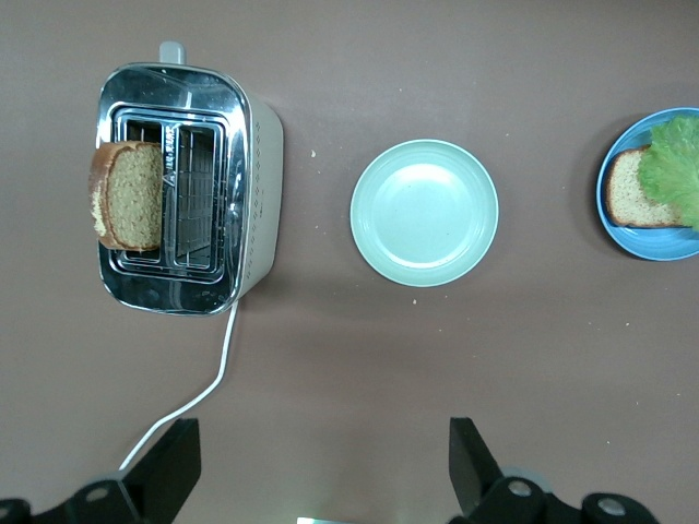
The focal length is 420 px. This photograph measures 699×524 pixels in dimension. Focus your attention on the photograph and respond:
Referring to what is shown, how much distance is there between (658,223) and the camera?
56.1cm

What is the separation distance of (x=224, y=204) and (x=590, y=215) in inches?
19.19

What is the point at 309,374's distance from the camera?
0.646 meters

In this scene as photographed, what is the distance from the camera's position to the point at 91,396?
667mm

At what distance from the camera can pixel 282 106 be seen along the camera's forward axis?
0.572 m

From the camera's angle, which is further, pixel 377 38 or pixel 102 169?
pixel 377 38

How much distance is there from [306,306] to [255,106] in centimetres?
29.5

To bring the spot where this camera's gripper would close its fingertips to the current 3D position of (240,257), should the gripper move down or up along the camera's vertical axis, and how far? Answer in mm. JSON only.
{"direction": "up", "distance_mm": 72}

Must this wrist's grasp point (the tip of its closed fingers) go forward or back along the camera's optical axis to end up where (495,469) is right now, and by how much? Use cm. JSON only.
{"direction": "back", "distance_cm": 4.8}

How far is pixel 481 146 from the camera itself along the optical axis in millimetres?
573

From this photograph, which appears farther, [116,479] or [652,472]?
[652,472]

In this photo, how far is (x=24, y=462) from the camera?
2.281 ft

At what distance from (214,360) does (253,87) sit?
1.318ft

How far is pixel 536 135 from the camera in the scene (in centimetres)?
56.8

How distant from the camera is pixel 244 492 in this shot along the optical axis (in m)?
0.692

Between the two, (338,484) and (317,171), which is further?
(338,484)

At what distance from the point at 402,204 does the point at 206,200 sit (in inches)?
10.34

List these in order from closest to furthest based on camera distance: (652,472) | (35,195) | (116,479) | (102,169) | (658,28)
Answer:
(116,479), (102,169), (658,28), (35,195), (652,472)

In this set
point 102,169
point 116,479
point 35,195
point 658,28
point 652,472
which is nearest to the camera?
point 116,479

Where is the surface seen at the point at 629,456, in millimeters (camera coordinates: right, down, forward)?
(431, 297, 654)

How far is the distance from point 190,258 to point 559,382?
55.0 centimetres

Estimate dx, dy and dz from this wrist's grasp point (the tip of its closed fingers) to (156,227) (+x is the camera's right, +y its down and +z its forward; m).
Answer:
(-0.192, -0.102, 0.269)

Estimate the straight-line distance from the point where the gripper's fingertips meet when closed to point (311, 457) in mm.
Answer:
568

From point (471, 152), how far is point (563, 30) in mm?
189

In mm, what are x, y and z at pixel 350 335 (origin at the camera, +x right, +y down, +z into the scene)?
(-5, 103, 632)

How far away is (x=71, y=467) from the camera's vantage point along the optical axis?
69.4 cm

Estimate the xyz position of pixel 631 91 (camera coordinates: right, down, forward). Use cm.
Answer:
(36.7, -23.2, 55.3)
